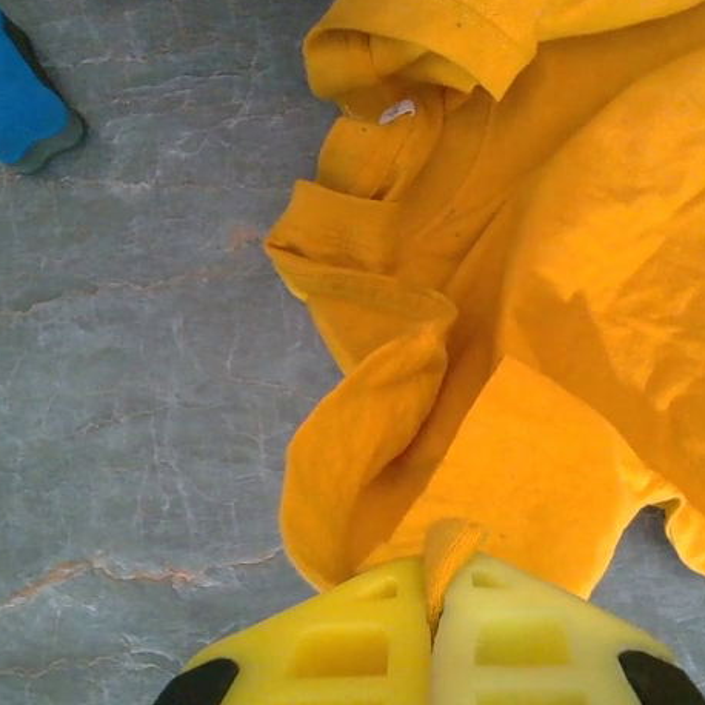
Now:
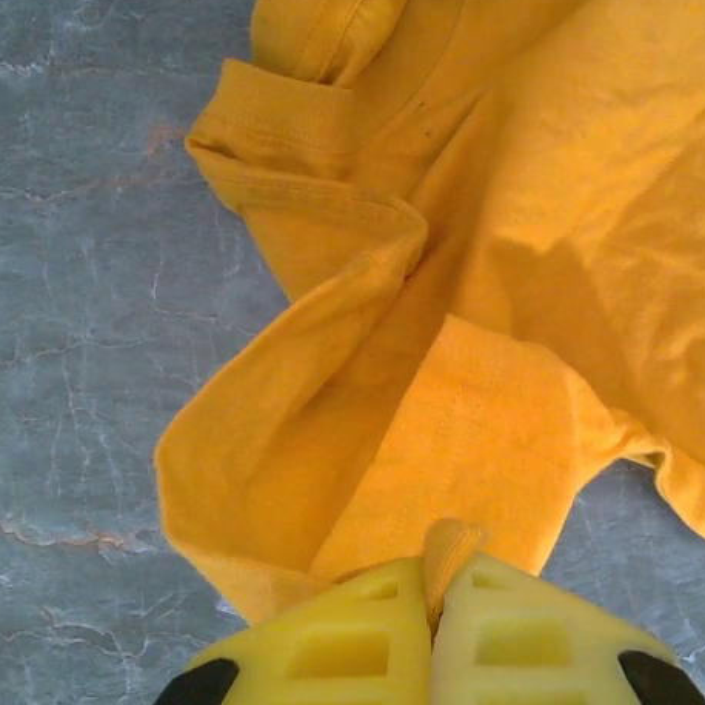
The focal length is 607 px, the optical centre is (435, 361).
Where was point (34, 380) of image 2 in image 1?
[127, 437]
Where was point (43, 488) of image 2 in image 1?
[129, 529]
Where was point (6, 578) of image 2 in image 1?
[93, 607]
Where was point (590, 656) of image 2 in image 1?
on the gripper
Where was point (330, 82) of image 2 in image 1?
[380, 198]
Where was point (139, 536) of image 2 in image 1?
[207, 572]
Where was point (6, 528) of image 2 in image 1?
[96, 564]
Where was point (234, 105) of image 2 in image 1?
[302, 214]
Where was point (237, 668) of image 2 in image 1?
on the gripper
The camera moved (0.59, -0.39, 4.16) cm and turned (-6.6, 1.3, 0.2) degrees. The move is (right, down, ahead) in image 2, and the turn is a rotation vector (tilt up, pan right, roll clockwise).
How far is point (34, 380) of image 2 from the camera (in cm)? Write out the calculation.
In image 1: (127, 437)
Lens distortion: small
Corrected for the turn = (127, 437) rotated by (6.6, -1.3, -0.2) degrees = (112, 368)
Parallax in x = 112 − 34 = 78 px
Pixels from centre = 112 − 435 = -323 px
Depth = (focal length × move right − pixels from centre × move ahead) ÷ parallax = (607 × 0.59 − (-323) × 4.16) ÷ 78 = (358.13 − (-1343.68)) ÷ 78 = 1701.81 ÷ 78 = 21.8 cm
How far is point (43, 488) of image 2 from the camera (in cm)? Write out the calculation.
In image 1: (129, 529)
Lens distortion: small
Corrected for the turn = (129, 529) rotated by (6.6, -1.3, -0.2) degrees = (120, 458)
Parallax in x = 120 − 43 = 77 px
Pixels from centre = 120 − 435 = -315 px
Depth = (focal length × move right − pixels from centre × move ahead) ÷ parallax = (607 × 0.59 − (-315) × 4.16) ÷ 77 = (358.13 − (-1310.4)) ÷ 77 = 1668.53 ÷ 77 = 21.7 cm
